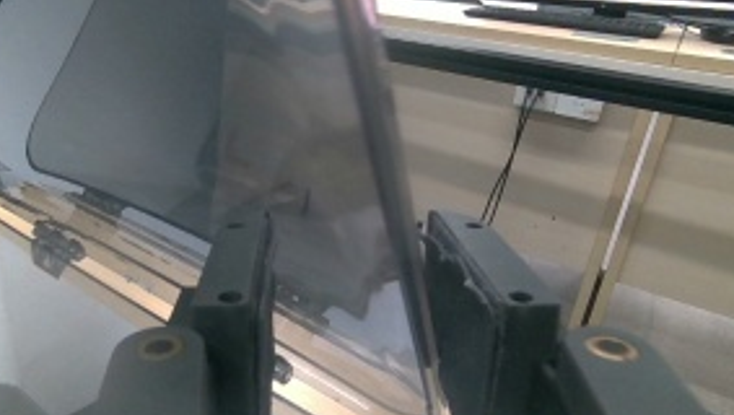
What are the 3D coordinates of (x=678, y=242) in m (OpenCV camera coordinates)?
(0.634, 0.074, 1.237)

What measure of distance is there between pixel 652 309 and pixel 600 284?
1.315ft

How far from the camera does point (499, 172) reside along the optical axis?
1.333 meters

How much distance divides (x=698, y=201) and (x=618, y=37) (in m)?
0.371

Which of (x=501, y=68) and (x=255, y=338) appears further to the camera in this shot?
(x=501, y=68)

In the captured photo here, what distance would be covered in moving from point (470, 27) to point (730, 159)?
0.556m

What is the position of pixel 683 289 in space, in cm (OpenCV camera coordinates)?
(65.9, 17.3, 126.3)

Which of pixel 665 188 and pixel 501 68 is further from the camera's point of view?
pixel 665 188

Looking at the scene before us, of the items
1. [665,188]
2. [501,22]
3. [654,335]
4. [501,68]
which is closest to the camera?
[501,68]

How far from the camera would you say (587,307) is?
1376mm

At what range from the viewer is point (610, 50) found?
115.1 centimetres

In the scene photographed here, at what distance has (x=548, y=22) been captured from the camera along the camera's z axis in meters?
1.369

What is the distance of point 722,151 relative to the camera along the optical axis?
114.6 centimetres

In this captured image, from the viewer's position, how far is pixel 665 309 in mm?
1660

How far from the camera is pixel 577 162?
1254 millimetres

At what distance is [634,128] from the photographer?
46.87 inches

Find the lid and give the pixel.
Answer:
(206, 68)

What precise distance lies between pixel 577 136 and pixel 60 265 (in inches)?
46.34
